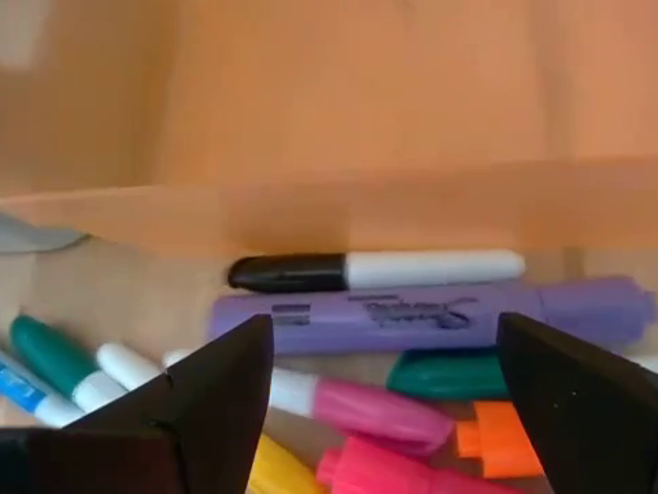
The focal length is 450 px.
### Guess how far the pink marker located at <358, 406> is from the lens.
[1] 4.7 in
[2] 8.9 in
1

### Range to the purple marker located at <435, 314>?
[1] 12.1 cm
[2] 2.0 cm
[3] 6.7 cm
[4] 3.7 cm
1

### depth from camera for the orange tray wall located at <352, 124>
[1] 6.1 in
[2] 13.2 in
1

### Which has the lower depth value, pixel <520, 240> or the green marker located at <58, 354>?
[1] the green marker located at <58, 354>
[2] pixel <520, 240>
2

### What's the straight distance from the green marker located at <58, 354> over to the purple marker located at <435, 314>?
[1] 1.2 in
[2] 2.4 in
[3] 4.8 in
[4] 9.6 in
3

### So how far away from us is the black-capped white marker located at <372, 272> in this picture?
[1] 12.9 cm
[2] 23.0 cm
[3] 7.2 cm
1

